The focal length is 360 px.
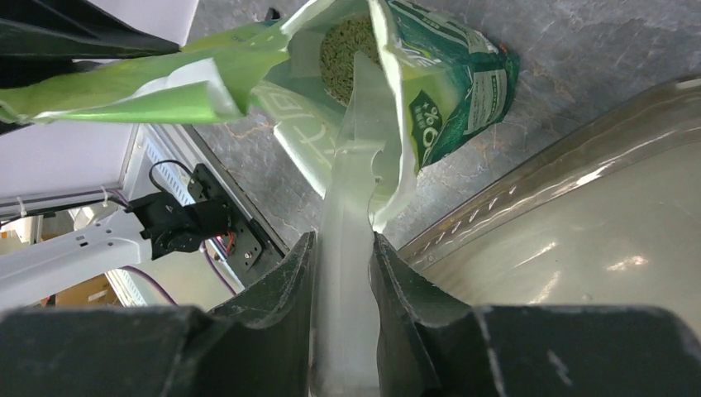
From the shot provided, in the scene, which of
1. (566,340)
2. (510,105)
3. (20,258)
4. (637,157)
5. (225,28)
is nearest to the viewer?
(566,340)

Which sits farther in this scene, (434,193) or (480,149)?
(434,193)

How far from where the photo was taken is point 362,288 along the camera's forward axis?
0.399ft

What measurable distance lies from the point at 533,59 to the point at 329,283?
30.2 cm

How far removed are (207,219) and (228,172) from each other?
0.092 m

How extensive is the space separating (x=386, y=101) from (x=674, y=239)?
27.2 centimetres

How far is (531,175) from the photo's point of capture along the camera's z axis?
26.3cm

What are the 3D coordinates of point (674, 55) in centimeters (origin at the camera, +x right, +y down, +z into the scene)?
(24.5, -10.8, 26.6)

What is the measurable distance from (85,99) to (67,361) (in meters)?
0.183

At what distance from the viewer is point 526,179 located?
0.876ft

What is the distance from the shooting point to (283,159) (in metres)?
0.516

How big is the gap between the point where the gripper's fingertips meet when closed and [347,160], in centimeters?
3.8

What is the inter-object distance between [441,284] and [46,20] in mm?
393

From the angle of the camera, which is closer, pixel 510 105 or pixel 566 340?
pixel 566 340

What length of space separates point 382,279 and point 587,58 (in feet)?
1.007

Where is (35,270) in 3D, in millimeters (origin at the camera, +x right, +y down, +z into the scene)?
(-344, 78, 387)

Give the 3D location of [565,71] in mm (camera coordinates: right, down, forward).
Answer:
(187, -111, 305)

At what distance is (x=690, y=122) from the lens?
19.4 cm

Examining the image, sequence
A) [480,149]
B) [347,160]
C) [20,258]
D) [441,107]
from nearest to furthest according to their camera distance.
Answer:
[347,160] < [441,107] < [480,149] < [20,258]

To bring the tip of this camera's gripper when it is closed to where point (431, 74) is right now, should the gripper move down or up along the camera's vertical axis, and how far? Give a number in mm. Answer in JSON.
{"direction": "up", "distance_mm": 78}

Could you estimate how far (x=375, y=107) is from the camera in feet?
0.594

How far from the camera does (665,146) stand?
19.7 cm

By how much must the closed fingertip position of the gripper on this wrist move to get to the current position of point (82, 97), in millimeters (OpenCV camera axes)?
(-128, -67, 22)

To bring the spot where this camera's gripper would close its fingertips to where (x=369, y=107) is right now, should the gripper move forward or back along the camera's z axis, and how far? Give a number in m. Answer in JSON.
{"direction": "forward", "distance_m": 0.031}

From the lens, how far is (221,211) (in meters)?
0.577

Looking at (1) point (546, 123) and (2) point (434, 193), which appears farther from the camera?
(2) point (434, 193)

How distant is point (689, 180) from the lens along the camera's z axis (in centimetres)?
27.0
